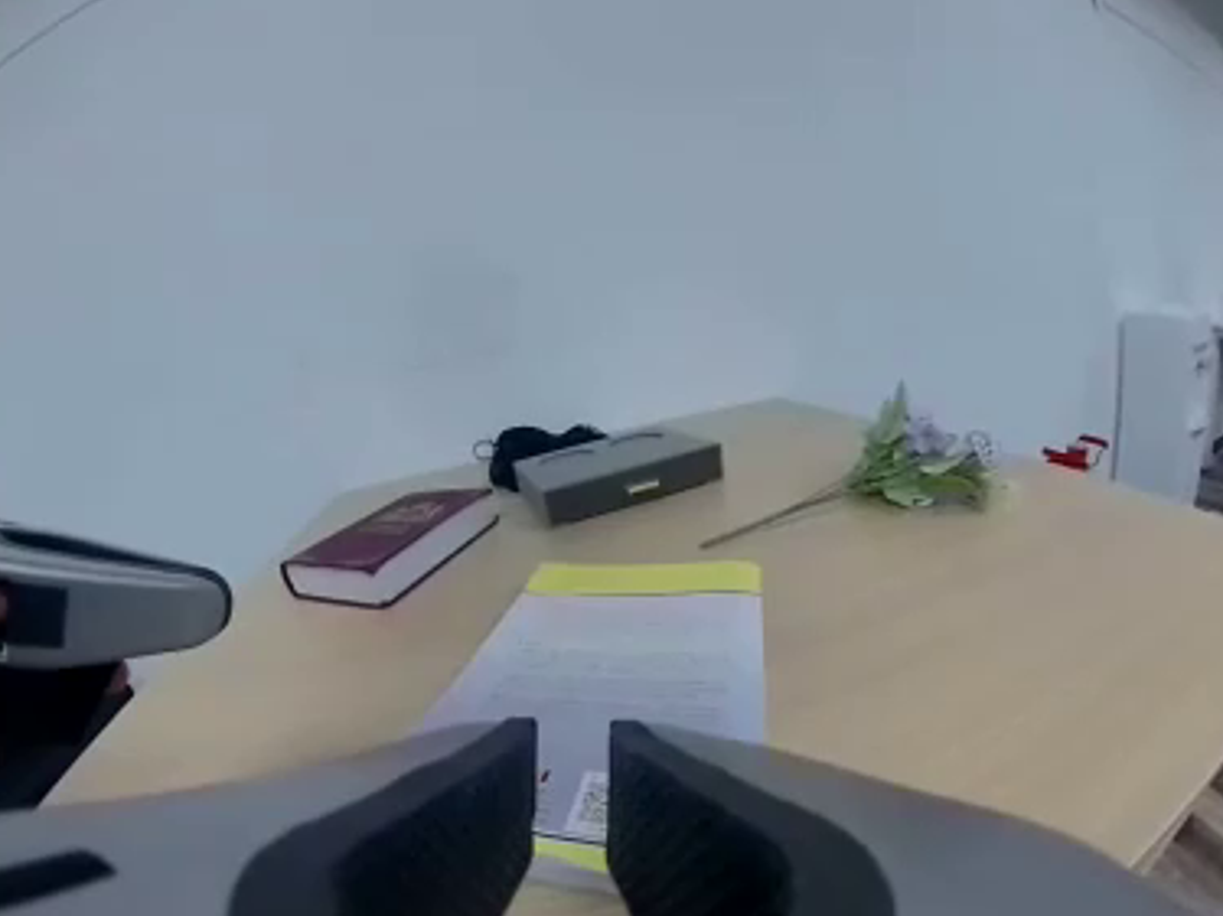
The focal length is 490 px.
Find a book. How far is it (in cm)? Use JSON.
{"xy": [366, 565], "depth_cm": 45.0}
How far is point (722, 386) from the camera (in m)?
1.083
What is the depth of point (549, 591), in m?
0.396
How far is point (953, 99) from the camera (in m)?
0.962
